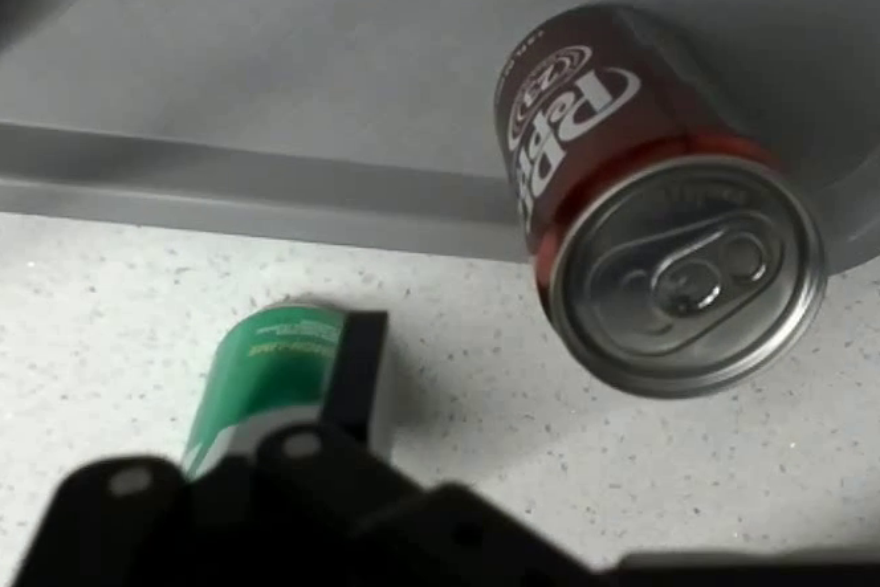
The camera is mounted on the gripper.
depth from camera for the can located at column 676, row 251
(in metres)
Answer:
0.183
Does the can located at column 676, row 251 fit in 0.032 metres of space side to side?
Answer:
No
